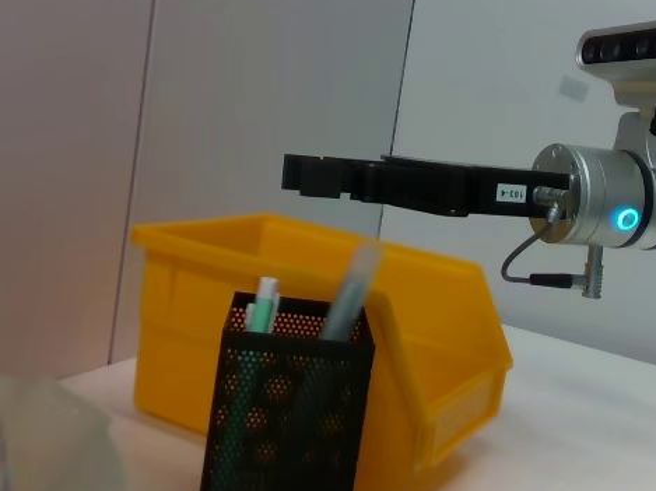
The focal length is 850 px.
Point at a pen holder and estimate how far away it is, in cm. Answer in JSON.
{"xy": [290, 388], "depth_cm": 40.0}
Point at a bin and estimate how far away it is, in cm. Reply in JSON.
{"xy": [442, 363], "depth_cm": 58.3}
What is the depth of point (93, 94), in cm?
56.5
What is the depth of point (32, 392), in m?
0.425
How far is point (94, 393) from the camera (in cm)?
57.0
